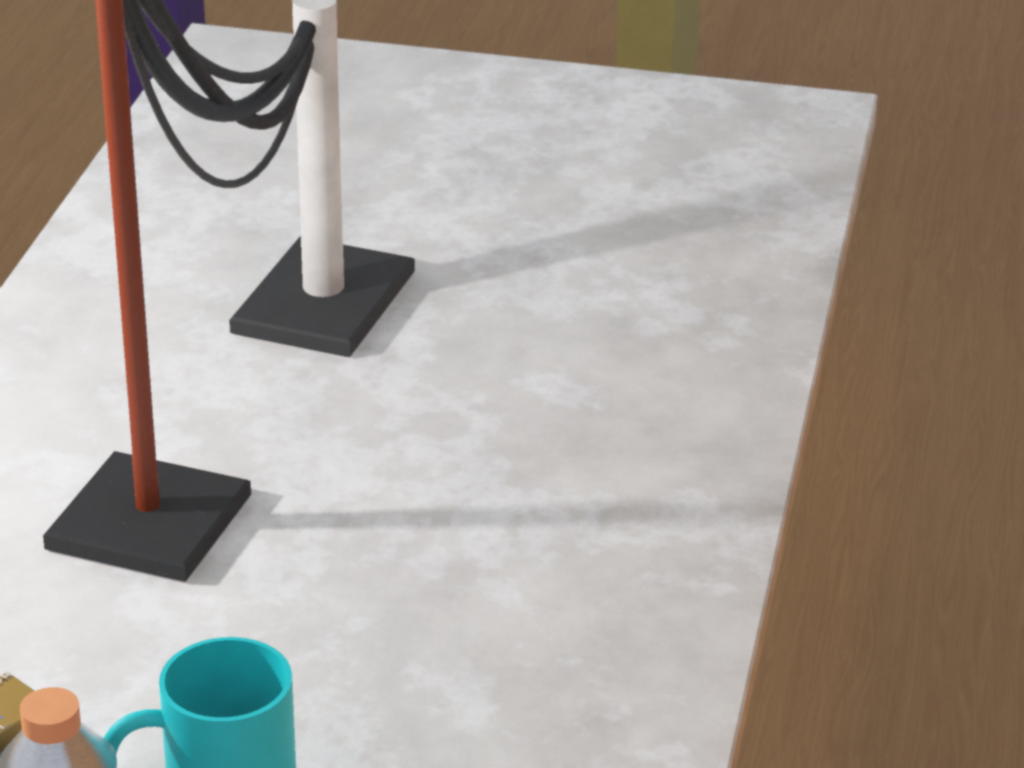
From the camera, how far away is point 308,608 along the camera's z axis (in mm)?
1670

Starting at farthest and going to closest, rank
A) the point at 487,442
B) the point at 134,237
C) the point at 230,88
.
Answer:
the point at 230,88 → the point at 487,442 → the point at 134,237

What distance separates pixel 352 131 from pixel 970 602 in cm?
118.5

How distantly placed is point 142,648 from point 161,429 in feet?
0.78

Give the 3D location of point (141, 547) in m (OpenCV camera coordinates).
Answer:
(-0.232, 0.102, 1.696)

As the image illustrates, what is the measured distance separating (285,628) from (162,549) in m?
0.10

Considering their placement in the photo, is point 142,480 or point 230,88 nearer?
point 142,480

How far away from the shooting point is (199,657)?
147.8 centimetres

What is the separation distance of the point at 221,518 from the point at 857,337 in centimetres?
194.0

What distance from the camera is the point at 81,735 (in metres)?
1.39

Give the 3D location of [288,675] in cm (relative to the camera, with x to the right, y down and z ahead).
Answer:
(-12.0, 15.6, 145.3)

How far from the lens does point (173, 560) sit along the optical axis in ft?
5.53

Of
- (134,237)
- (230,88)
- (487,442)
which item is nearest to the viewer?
(134,237)

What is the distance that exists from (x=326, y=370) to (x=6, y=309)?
24.8 cm

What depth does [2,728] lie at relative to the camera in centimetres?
141.8

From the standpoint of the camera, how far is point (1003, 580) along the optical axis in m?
3.11

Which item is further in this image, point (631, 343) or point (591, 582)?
point (631, 343)

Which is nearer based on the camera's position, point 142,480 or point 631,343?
point 142,480

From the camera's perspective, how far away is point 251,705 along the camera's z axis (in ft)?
4.92

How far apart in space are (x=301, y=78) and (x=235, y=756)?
1.868 feet

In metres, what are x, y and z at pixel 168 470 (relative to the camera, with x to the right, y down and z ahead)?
(-0.224, 0.056, 1.767)

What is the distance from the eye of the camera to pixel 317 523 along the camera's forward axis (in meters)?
1.75

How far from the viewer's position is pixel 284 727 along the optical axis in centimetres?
144.9
